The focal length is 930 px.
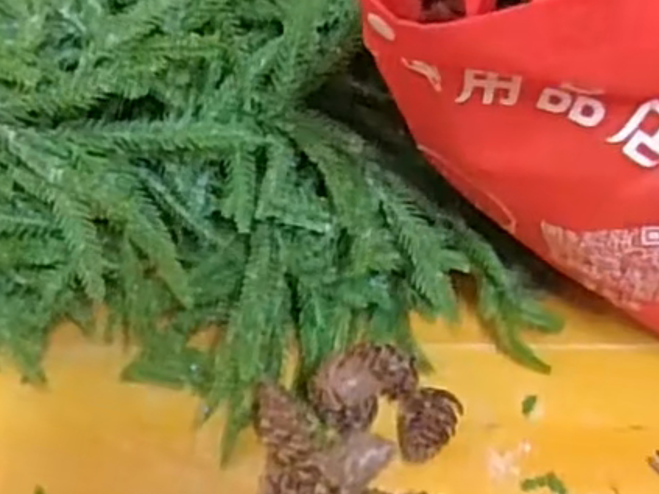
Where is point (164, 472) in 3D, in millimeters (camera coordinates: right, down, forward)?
(-74, 101, 420)

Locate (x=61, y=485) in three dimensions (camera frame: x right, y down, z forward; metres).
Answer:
(-0.119, 0.105, 0.413)

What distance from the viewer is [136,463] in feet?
1.383

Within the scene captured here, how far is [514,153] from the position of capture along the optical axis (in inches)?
13.83

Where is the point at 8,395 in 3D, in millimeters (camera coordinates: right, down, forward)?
(-155, 71, 447)

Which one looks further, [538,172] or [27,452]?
[27,452]

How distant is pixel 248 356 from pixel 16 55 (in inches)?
6.25

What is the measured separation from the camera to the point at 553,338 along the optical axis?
1.492ft

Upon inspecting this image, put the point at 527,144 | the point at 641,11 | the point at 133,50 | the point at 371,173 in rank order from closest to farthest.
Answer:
1. the point at 641,11
2. the point at 527,144
3. the point at 133,50
4. the point at 371,173

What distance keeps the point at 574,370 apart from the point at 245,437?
158 millimetres

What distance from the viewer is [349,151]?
0.449 meters

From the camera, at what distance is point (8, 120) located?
0.376 m

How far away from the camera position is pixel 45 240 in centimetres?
41.6

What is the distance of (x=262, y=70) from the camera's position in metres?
0.424

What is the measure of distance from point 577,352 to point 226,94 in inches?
8.12

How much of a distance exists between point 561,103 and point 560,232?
0.067 meters

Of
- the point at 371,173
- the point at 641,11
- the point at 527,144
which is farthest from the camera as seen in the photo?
the point at 371,173

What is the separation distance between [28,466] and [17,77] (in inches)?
6.88

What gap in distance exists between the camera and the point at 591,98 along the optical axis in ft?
1.096

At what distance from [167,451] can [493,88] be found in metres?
0.220

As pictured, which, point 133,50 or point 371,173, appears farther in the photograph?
point 371,173

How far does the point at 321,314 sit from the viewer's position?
431 mm

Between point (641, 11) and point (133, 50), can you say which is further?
point (133, 50)
